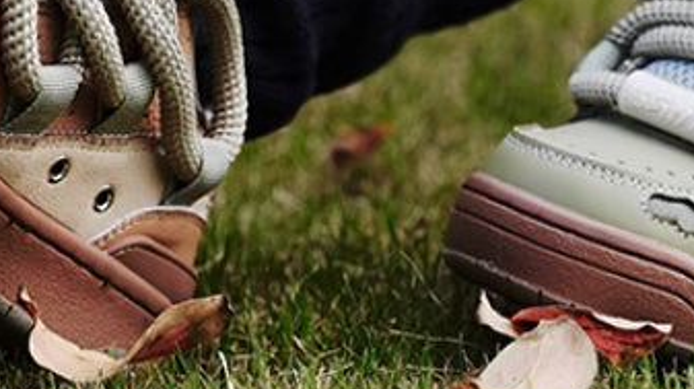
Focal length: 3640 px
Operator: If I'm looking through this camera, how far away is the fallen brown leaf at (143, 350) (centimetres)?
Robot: The fallen brown leaf at (143, 350) sits about 119.9 centimetres away.
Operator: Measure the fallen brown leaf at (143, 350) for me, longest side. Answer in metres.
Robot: It comes to about 0.065 metres.
